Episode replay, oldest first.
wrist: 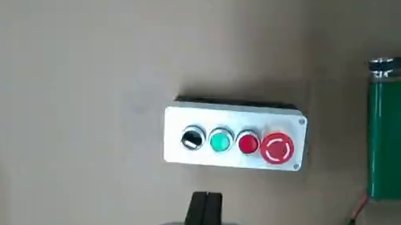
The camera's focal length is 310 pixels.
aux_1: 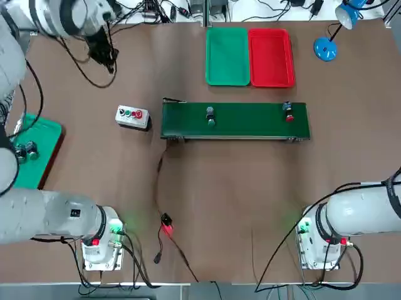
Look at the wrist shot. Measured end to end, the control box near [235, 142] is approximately 17.1 cm.
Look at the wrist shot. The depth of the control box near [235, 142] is 37.2 cm.
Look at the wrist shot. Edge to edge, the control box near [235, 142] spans 7.4 cm.
